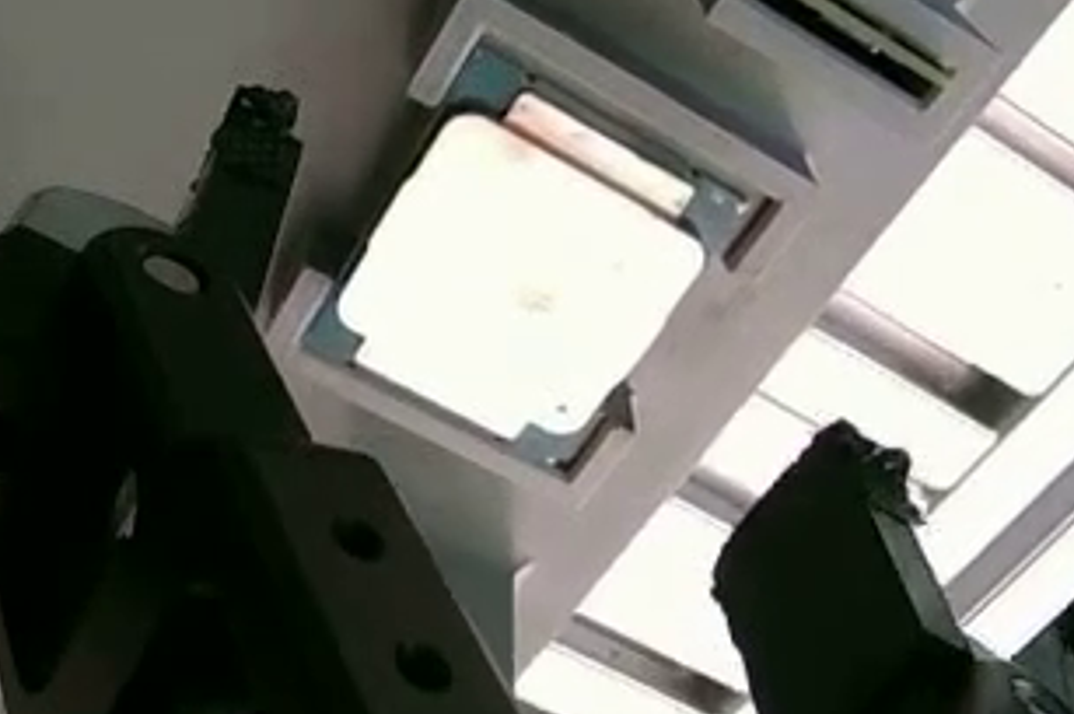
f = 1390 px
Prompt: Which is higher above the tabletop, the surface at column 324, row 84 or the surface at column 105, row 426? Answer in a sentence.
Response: Of the surface at column 324, row 84 and the surface at column 105, row 426, the surface at column 105, row 426 is higher.

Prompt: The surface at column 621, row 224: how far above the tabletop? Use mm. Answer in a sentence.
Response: The surface at column 621, row 224 is 19 mm above the tabletop.

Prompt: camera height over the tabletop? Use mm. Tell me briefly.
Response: The lens's height over the tabletop is 195 mm.

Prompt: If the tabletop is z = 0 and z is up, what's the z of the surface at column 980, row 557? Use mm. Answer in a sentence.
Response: Measured up from the tabletop, the surface at column 980, row 557 is at 0 mm.

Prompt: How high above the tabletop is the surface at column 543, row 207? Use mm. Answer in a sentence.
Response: Relative to the tabletop, the height of the surface at column 543, row 207 is 19 mm.

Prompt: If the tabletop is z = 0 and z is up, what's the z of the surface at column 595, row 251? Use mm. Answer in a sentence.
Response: The surface at column 595, row 251 is 19 mm above the tabletop.

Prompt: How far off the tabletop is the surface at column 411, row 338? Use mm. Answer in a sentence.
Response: Measured up from the tabletop, the surface at column 411, row 338 is at 18 mm.

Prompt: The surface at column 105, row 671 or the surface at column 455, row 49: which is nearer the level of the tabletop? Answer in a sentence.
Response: The one that's lower is the surface at column 455, row 49.

